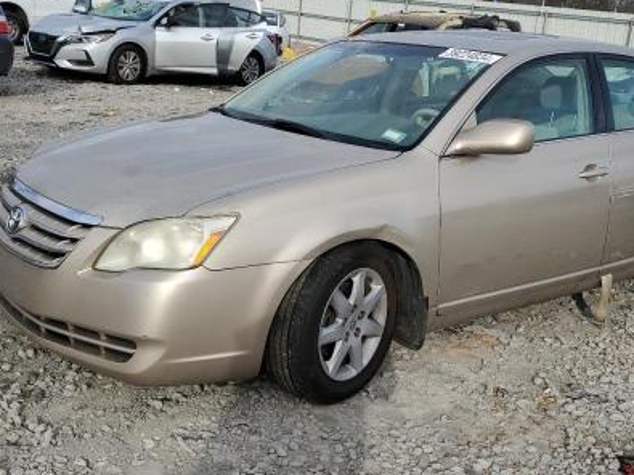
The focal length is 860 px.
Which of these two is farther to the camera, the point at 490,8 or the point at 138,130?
the point at 490,8

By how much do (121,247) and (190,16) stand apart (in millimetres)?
12775

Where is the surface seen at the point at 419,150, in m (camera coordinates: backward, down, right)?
(-3.85, -0.39, 0.46)

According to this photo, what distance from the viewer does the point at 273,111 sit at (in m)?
4.50

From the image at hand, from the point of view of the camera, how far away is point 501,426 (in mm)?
3708

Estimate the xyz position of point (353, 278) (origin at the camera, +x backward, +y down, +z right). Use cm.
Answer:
(-359, 17, 15)

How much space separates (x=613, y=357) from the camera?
453 centimetres

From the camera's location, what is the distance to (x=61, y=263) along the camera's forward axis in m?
3.34

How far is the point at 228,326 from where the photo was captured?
330 centimetres

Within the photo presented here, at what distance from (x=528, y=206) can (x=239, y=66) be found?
12.2m

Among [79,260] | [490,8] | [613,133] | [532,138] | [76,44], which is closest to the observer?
[79,260]

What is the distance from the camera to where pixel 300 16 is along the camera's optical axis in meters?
32.4

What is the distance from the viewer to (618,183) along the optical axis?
15.0 ft

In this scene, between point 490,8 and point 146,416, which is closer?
point 146,416

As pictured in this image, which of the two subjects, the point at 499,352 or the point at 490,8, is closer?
the point at 499,352

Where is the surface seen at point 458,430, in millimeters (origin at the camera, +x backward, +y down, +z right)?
(-3638, 821, 600)

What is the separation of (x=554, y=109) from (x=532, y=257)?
0.82 meters

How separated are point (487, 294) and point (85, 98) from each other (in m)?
9.53

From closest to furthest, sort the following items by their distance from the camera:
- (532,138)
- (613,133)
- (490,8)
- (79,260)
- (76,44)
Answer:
(79,260)
(532,138)
(613,133)
(76,44)
(490,8)

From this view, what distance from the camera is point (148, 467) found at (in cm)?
319

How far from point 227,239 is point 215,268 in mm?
117

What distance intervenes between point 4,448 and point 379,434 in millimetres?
1444

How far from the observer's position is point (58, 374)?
149 inches
